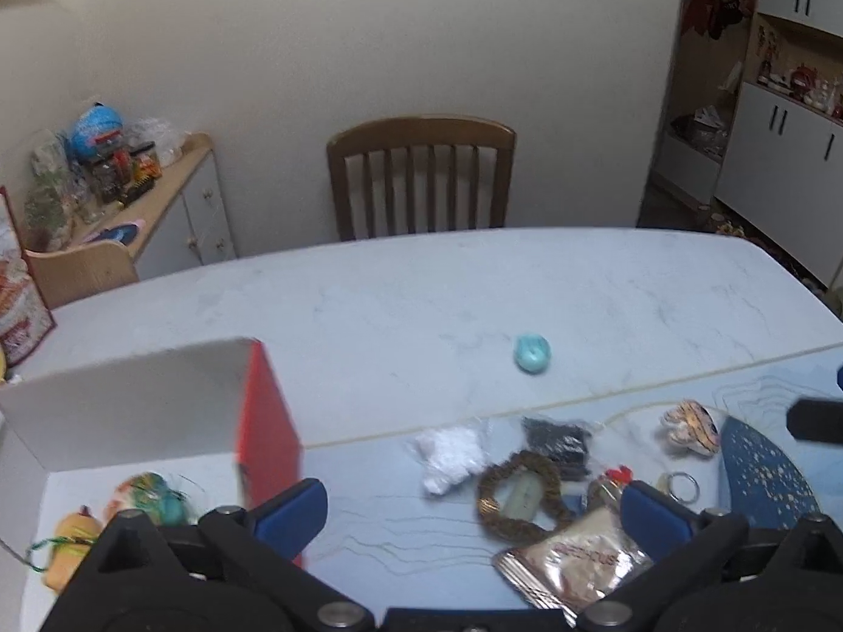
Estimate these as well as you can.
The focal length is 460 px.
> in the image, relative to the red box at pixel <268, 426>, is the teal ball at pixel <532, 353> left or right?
Right
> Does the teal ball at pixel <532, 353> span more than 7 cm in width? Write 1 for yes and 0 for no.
0
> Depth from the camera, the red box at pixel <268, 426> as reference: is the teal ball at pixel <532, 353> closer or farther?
Farther
